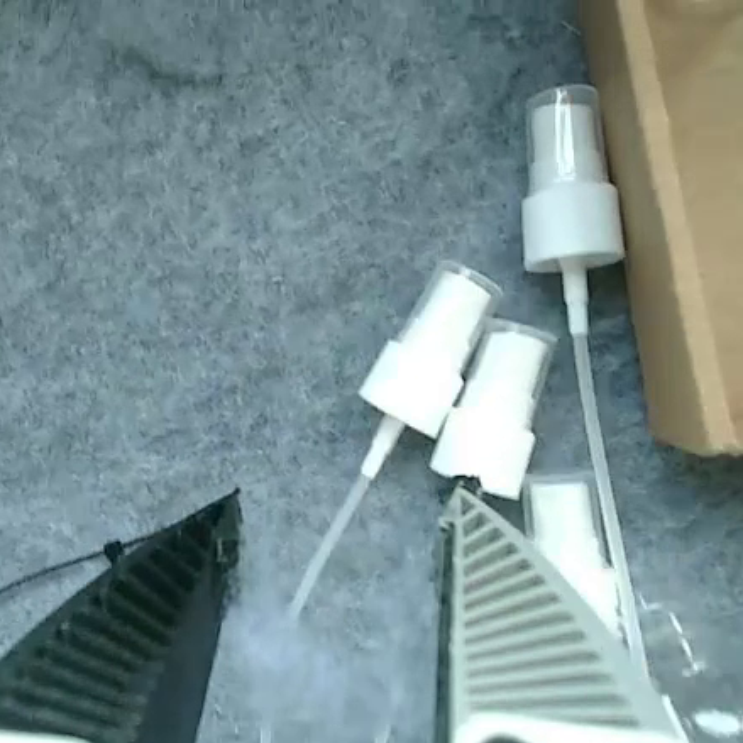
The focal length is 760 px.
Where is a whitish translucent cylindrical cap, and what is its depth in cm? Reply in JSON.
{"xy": [564, 139], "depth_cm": 18.2}
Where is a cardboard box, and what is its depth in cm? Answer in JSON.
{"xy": [696, 77], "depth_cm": 18.8}
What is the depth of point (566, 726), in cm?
7.6
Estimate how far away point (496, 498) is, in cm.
20.6
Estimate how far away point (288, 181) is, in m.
0.213
